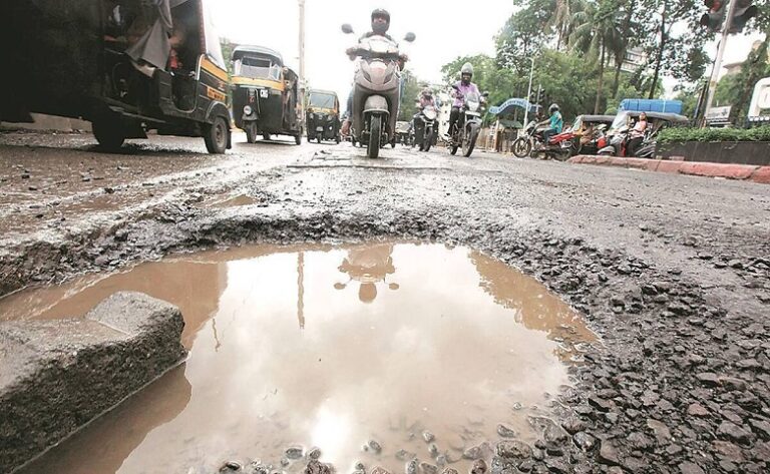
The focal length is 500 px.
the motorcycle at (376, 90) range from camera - 15.6 feet
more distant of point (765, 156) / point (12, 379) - point (765, 156)
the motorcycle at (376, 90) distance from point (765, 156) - 15.4 feet
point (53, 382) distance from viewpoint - 5.2 feet
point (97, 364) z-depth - 5.3 feet
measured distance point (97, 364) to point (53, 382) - 0.4 feet
